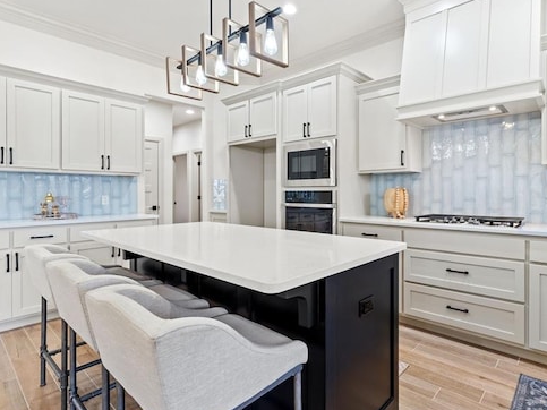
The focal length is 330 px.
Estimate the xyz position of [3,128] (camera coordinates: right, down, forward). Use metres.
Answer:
(-2.50, -0.73, 3.30)

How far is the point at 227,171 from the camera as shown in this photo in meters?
4.60

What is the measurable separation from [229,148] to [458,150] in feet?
9.45

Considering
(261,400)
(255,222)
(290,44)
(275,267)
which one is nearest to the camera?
(275,267)

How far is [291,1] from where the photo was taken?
10.1 ft

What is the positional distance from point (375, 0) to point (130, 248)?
300 cm

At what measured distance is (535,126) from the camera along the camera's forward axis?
2470mm

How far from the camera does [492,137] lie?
2.72 metres

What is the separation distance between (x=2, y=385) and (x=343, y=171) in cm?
300

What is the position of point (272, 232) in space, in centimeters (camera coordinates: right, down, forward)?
(0, 18, 222)

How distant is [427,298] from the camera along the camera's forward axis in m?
2.66

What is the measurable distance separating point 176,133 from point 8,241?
4.93 meters

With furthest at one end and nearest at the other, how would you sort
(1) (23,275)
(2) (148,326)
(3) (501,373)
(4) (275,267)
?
(1) (23,275) → (3) (501,373) → (4) (275,267) → (2) (148,326)

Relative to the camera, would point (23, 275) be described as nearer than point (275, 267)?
No

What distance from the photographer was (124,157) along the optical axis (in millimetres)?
4120

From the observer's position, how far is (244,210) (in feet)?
15.5

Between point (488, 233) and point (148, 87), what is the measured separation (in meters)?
4.36

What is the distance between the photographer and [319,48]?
4.02m

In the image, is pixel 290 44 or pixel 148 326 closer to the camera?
pixel 148 326

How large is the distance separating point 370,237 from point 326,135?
1158 mm

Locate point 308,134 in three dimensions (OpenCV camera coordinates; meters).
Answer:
(0.40, -0.78, 3.54)

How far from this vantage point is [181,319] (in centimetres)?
85

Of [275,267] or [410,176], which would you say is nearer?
[275,267]
